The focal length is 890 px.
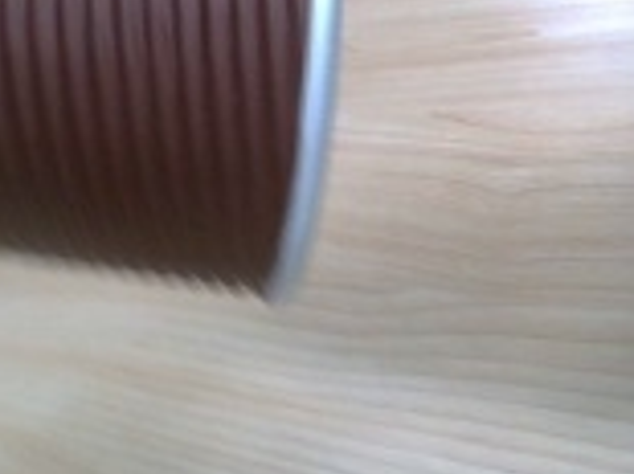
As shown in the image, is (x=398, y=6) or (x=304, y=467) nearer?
(x=304, y=467)

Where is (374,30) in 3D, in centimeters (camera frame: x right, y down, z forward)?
(2.9, -10.6, 44.8)

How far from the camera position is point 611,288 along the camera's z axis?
0.844 ft

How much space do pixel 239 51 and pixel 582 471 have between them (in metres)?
0.149

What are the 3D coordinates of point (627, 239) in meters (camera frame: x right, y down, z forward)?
(0.091, 0.000, 0.269)

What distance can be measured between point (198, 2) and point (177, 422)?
19.8 cm

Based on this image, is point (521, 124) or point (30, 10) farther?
point (521, 124)

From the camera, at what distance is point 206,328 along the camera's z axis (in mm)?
318

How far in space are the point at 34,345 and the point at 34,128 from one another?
0.839 ft

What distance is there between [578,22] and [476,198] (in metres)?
0.112

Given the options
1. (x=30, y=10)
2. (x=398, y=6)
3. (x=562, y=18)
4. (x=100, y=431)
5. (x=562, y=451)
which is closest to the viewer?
(x=30, y=10)

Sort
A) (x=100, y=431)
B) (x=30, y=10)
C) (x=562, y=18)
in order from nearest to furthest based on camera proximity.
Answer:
(x=30, y=10) < (x=100, y=431) < (x=562, y=18)

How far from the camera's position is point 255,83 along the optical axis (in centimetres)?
11.6

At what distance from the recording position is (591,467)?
21.8 centimetres

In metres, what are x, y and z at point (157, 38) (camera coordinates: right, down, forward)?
(-0.021, -0.026, 0.114)

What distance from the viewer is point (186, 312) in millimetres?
331

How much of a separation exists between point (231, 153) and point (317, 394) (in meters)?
0.163

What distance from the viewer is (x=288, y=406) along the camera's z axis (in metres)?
0.273

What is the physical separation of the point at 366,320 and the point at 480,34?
17.3 cm

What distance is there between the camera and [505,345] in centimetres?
25.7

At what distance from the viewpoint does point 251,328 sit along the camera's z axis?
308 millimetres

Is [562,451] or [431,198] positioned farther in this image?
[431,198]

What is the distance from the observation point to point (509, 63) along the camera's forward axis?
370 millimetres
